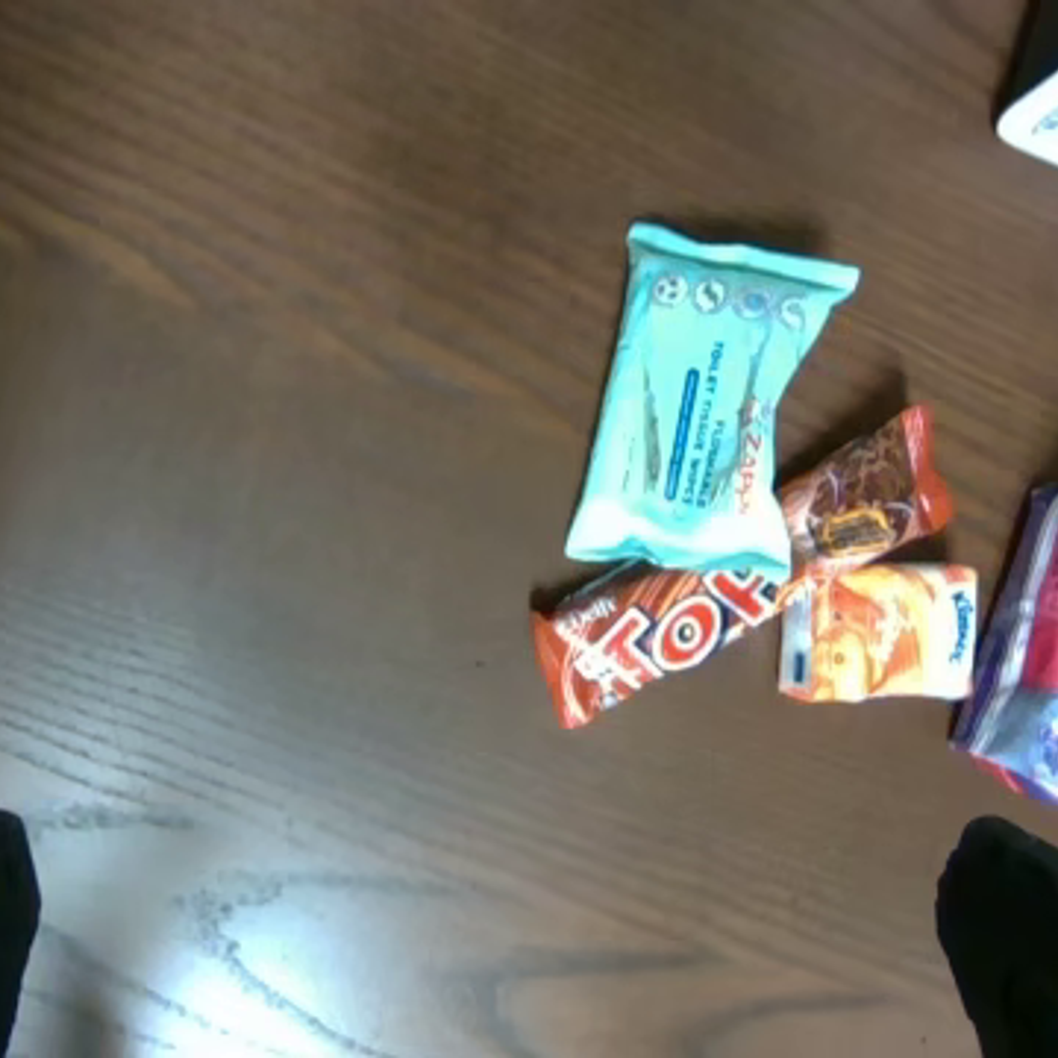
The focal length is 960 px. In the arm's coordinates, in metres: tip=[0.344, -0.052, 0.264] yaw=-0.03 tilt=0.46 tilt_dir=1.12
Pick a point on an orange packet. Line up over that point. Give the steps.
Orange packet: at (883, 618)
Where the gripper would land: (337, 591)
Offset right in the picture ≈ 0.208 m
Offset up in the picture ≈ -0.010 m
Picture right, in the arm's axes = (cos(yaw), sin(yaw)) = (cos(-0.03), sin(-0.03)) = (1.000, -0.030)
Picture up, in the arm's axes = (-sin(yaw), cos(yaw)) = (0.030, 1.000)
Move = offset right · picture right + offset up · picture up = 0.208 · (1.000, -0.030) + (-0.010) · (0.030, 1.000) = (0.208, -0.016) m
Target = tip + move = (0.344, -0.052) + (0.208, -0.016) = (0.552, -0.068) m
Length of the move = √(0.208² + (-0.016)²) = 0.209 m
Lined up before the move (within 0.02 m)? 0.209 ≥ 0.02, so no
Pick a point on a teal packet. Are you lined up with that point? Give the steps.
Teal packet: at (727, 304)
Where the gripper would land: (337, 591)
Offset right in the picture ≈ 0.138 m
Offset up in the picture ≈ 0.106 m
Picture right, in the arm's axes = (cos(yaw), sin(yaw)) = (cos(-0.03), sin(-0.03)) = (1.000, -0.030)
Picture up, in the arm's axes = (-sin(yaw), cos(yaw)) = (0.030, 1.000)
Move = offset right · picture right + offset up · picture up = 0.138 · (1.000, -0.030) + 0.106 · (0.030, 1.000) = (0.141, 0.102) m
Target = tip + move = (0.344, -0.052) + (0.141, 0.102) = (0.485, 0.050) m
Length of the move = √(0.141² + 0.102²) = 0.174 m
Lined up (within 0.02 m)? 0.174 ≥ 0.02, so no
